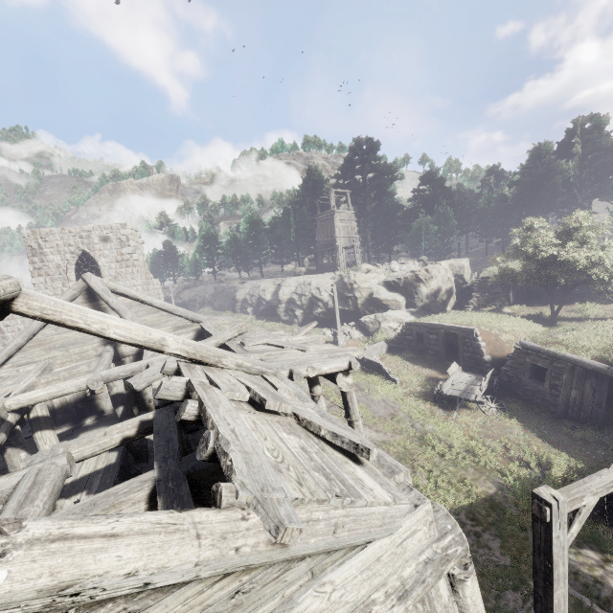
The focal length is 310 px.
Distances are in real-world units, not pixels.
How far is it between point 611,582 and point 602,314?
1988 cm

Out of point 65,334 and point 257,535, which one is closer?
point 257,535

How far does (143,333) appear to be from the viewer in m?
5.85

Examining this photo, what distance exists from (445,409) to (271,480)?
14.1 metres

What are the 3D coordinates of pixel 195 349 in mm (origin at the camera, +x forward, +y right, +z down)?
(6348, -2291, 883)

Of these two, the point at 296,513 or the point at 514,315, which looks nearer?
the point at 296,513

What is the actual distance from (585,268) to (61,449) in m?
26.1

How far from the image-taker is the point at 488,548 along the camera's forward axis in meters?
8.10

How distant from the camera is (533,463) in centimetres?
1065

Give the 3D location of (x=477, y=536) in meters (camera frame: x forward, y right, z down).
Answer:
(8.42, 4.70, 6.33)

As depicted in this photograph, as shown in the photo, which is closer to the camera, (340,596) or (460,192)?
(340,596)

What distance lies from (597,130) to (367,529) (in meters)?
43.2

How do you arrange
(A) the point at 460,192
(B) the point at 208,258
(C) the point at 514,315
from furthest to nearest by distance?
(B) the point at 208,258, (A) the point at 460,192, (C) the point at 514,315

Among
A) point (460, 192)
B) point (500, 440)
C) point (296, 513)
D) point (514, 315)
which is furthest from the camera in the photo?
point (460, 192)

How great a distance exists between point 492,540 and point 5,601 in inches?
418

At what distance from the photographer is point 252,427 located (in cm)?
384

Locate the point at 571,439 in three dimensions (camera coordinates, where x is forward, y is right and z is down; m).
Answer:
(12.02, 10.38, 5.20)

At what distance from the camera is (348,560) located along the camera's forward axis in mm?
2779

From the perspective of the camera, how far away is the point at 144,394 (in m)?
14.8

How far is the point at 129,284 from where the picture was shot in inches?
798

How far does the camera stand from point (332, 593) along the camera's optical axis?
8.78ft

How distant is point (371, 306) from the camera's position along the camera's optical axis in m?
27.0

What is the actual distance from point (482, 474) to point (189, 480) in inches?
406
